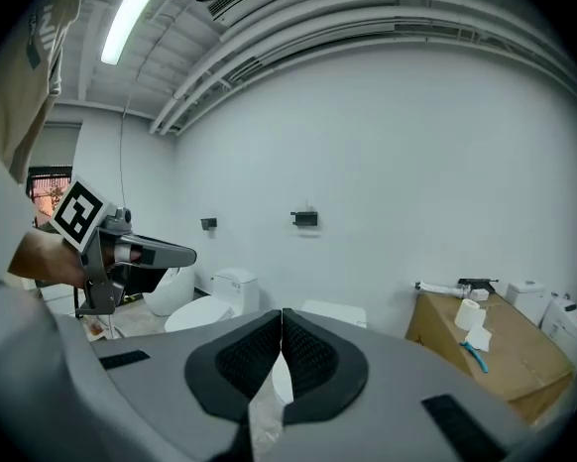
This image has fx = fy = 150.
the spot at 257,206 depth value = 127 cm
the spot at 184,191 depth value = 185 cm
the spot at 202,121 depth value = 158 cm
